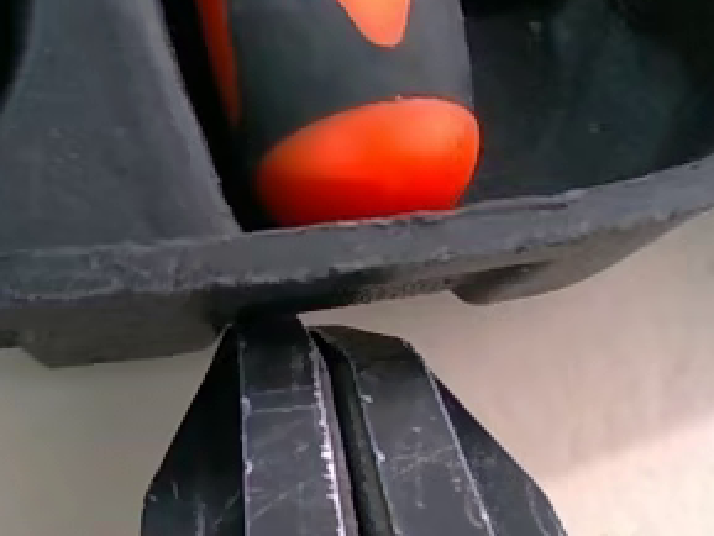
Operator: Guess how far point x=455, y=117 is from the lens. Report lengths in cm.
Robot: about 9.6 cm
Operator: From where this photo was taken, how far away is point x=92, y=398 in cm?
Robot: about 10.7 cm
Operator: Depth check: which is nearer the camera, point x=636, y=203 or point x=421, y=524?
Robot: point x=421, y=524
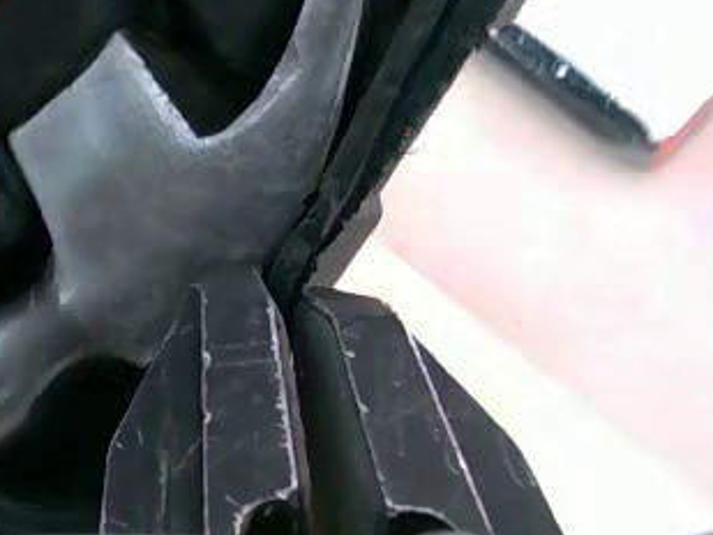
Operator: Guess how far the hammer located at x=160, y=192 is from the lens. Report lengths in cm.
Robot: about 10.6 cm
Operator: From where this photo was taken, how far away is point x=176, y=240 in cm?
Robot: about 10.7 cm
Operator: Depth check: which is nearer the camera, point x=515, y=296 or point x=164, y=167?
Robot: point x=164, y=167
